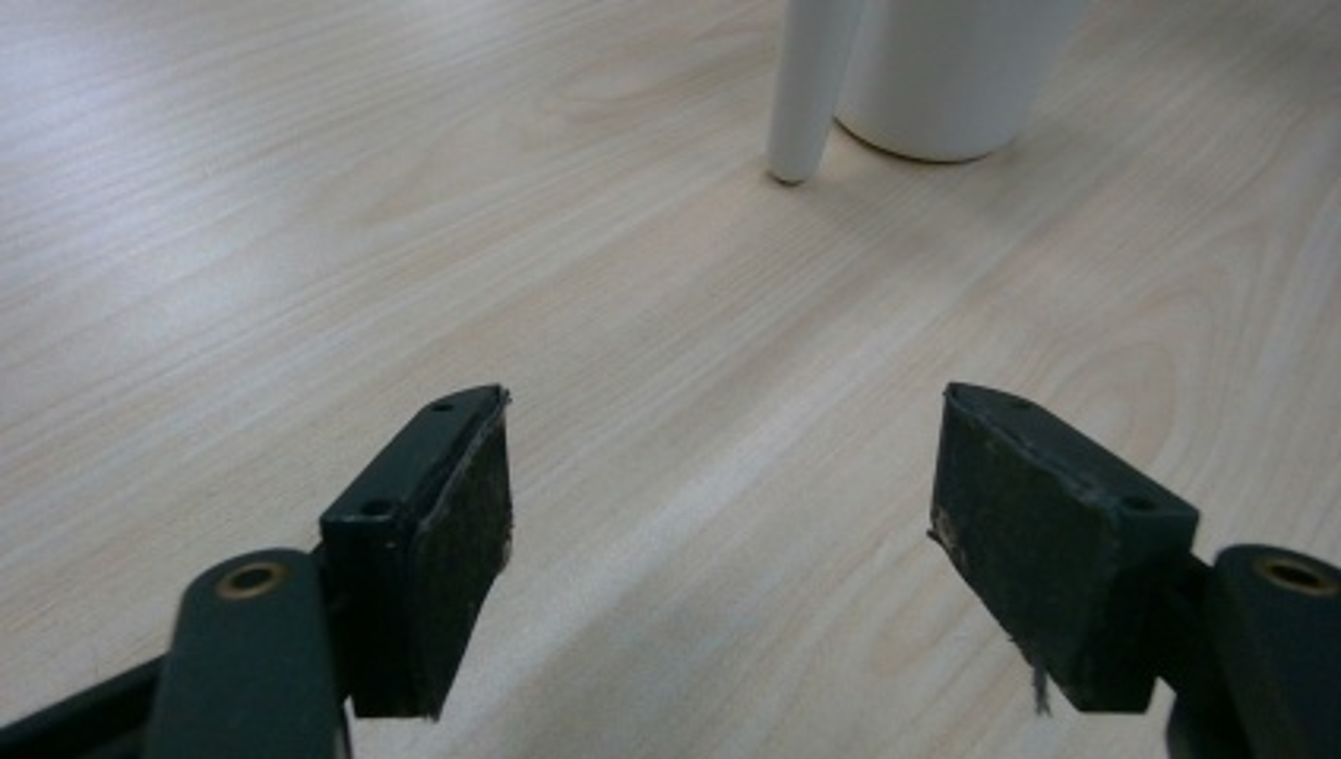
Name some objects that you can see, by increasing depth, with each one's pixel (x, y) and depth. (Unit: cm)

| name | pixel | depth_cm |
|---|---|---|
| white cylindrical stick | [817, 39] | 19.2 |
| white cup | [925, 80] | 20.7 |

